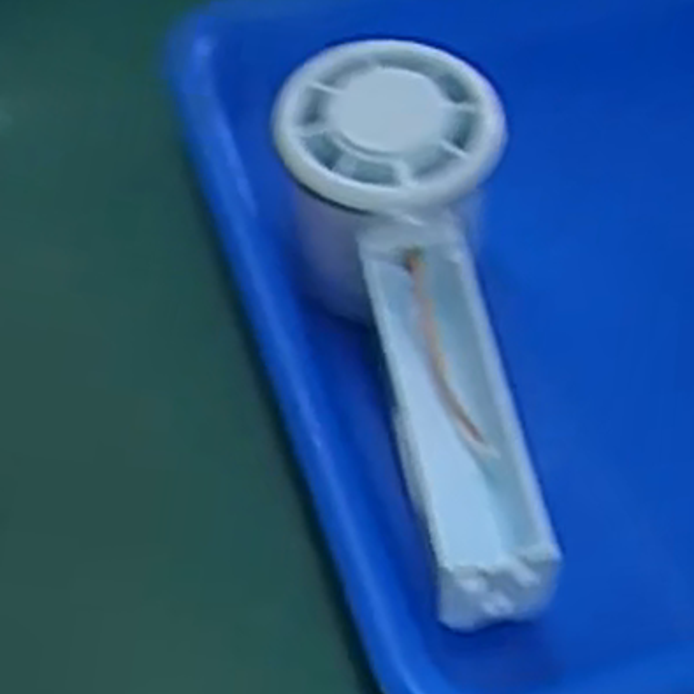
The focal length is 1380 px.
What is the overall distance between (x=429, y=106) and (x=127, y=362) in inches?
7.43

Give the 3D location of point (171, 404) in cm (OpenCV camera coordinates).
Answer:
(-6.3, 2.1, 50.0)

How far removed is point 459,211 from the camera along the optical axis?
34.6 centimetres

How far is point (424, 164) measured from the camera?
0.348 meters

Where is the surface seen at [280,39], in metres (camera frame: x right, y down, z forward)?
(-0.020, -0.092, 0.416)

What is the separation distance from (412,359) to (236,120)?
9.5cm

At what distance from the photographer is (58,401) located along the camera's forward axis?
1.725 ft

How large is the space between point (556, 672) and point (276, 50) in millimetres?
206

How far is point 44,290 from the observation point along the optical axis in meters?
0.507

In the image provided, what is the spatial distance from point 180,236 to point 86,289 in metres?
0.052

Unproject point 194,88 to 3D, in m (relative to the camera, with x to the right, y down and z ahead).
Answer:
(-0.046, -0.079, 0.422)

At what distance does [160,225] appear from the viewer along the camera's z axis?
47.1 centimetres

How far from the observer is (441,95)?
361 mm

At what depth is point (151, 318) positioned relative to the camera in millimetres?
489

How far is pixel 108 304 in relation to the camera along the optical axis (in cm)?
49.9

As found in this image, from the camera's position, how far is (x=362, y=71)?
365 millimetres

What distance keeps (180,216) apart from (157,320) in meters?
0.045
